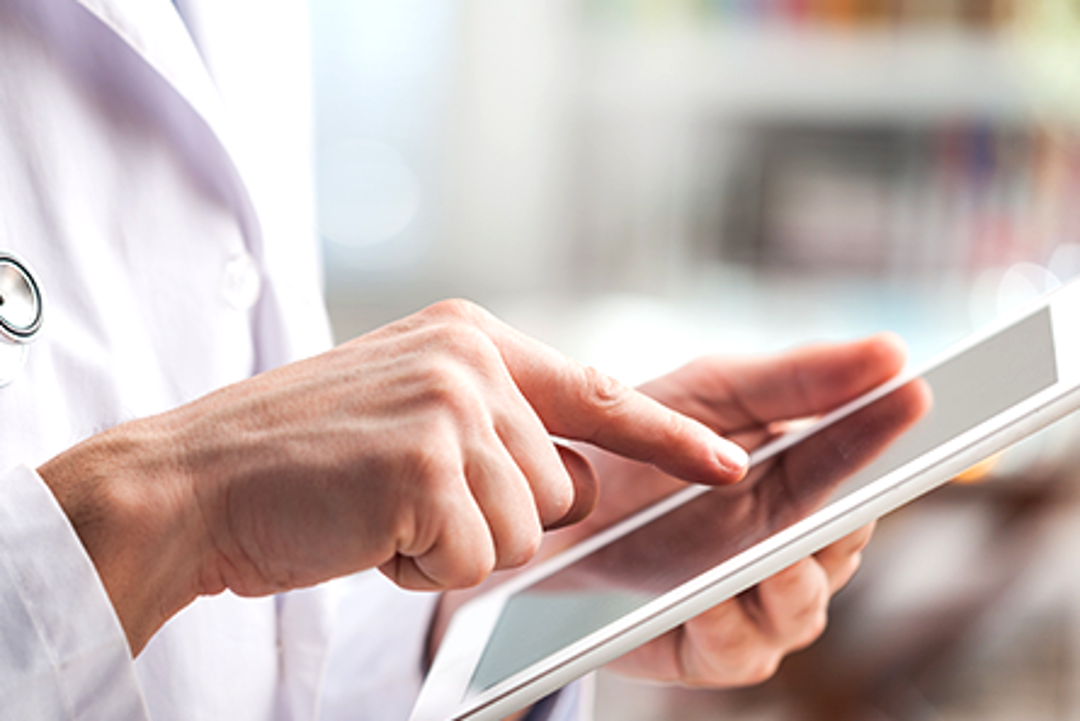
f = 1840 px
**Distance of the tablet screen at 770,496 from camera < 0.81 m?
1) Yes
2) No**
1

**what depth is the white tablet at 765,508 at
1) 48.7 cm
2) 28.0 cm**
1

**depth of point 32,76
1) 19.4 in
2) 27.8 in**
1

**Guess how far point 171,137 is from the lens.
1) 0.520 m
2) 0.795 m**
1

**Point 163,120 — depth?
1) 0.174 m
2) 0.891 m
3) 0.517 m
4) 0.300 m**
3

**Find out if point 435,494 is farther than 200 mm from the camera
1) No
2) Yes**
2

